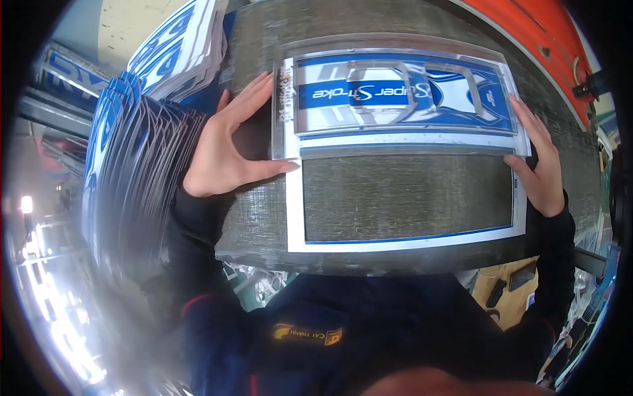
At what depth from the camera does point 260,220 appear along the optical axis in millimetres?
234

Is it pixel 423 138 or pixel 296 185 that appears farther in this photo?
pixel 296 185

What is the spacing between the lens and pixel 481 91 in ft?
0.533

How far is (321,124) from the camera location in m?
0.208

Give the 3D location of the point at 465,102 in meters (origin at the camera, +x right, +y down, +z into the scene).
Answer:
(0.179, -0.114, 0.177)

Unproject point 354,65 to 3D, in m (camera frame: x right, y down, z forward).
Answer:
(0.044, -0.155, 0.201)

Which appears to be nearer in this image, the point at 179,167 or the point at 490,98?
the point at 490,98

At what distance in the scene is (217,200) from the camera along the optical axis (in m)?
0.219

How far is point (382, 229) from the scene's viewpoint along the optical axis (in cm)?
20.8

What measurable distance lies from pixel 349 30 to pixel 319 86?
10.8cm

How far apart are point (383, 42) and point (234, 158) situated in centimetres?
22.0

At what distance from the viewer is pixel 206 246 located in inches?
9.49

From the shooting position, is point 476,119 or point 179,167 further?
point 179,167

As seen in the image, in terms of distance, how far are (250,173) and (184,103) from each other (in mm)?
223

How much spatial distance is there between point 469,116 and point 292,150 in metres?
0.208

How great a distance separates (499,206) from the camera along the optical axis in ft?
0.578

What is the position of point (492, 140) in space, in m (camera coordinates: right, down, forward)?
(0.193, -0.062, 0.155)

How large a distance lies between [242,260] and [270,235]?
58 millimetres

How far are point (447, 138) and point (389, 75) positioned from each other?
9.9cm

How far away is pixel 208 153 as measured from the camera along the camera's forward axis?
0.603ft

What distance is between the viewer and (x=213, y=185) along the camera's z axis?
196mm
